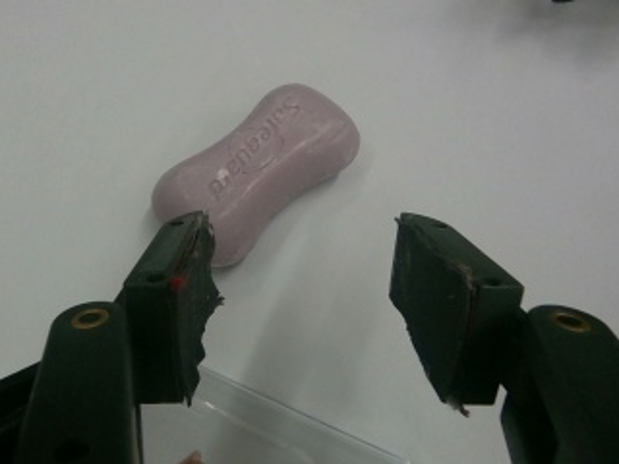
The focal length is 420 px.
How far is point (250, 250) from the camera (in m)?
0.172
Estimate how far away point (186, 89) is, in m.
0.226
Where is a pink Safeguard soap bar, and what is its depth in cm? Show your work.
Pixel: (291, 145)
Edges: (226, 136), (287, 204)
Size in the image = √((287 − 226)² + (204 − 136)²) = 91 px
Real size ≈ 3.8 cm
Depth = focal length × real size ÷ size in the image = 420 × 3.8 ÷ 91 = 17.5 cm
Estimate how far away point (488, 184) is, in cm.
19.1
